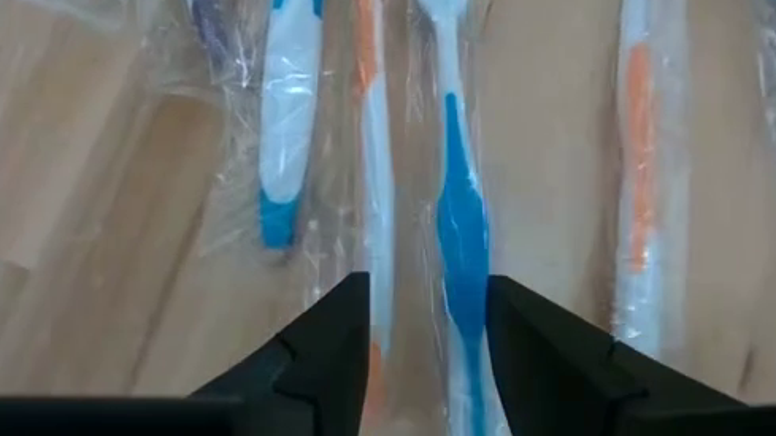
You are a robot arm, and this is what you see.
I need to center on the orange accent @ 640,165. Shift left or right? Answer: Right, I think.
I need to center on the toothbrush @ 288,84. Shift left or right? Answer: Left, I think.
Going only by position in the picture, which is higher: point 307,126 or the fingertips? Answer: In the picture, point 307,126 appears higher than the fingertips.
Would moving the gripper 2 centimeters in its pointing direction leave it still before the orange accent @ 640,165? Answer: Yes
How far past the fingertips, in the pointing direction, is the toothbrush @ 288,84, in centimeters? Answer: It's 4 centimeters.
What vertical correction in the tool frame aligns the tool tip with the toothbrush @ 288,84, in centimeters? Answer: You'd move 4 centimeters up.
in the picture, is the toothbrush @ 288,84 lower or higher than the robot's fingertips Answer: The toothbrush @ 288,84 is higher in the picture.
